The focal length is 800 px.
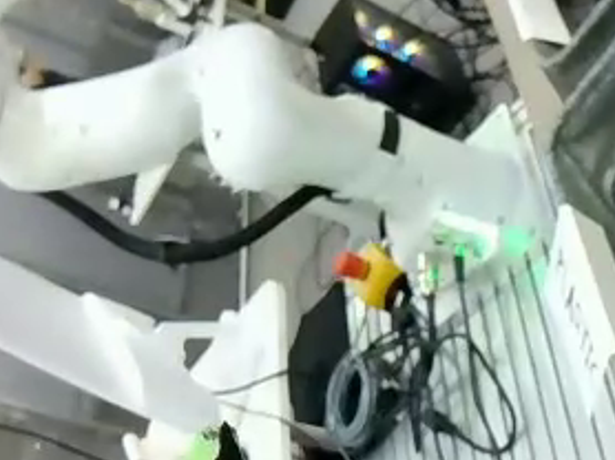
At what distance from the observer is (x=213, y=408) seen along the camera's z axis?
3.766 ft

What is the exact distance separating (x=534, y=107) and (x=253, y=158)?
0.308 m

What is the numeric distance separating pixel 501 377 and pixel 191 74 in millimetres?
491

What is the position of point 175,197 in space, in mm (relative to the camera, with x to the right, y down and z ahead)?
(-698, -168, 4207)

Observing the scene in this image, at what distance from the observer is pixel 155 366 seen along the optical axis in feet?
3.699

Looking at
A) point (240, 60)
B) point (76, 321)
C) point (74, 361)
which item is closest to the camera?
point (240, 60)

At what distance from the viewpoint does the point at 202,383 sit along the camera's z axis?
1.230 metres

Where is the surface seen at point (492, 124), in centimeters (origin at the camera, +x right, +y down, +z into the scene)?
(24.7, -14.3, 105.9)

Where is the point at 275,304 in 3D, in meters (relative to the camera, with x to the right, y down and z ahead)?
(-0.051, 0.115, 1.256)

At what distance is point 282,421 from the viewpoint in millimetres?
1137

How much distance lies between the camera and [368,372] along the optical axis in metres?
1.087

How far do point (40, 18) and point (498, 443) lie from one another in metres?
3.872

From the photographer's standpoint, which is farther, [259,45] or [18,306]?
[18,306]

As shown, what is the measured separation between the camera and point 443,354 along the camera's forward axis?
1008 mm

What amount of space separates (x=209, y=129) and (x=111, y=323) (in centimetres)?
44.2

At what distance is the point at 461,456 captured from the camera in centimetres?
91.8

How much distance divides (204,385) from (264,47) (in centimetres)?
58.2

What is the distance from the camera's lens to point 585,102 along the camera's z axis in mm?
562

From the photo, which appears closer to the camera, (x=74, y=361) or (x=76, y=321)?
(x=74, y=361)

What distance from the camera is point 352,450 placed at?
1.127 meters

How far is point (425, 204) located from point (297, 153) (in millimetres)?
180

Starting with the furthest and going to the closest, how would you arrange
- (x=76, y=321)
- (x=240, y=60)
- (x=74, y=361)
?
(x=76, y=321), (x=74, y=361), (x=240, y=60)
